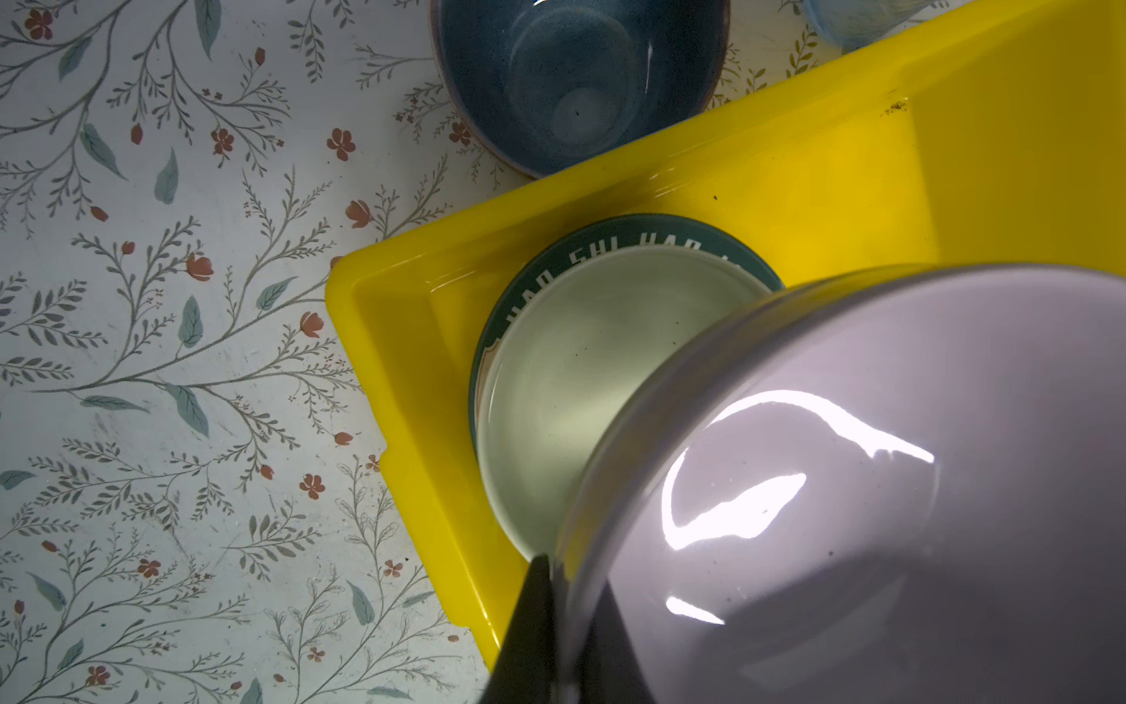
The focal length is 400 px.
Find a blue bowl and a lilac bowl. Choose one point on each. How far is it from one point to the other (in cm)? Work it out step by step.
Blue bowl: pixel (579, 80), depth ~ 24.6 cm
Lilac bowl: pixel (854, 487), depth ~ 11.8 cm
Difference in the image plane ~ 21.0 cm
Depth difference = 24.6 - 11.8 = 12.8 cm
Total distance = sqrt(difference in the image plane**2 + depth difference**2) = sqrt(21.0**2 + 12.8**2) = 24.6 cm
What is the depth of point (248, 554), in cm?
28.0
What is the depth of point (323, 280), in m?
0.257
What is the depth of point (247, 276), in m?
0.254
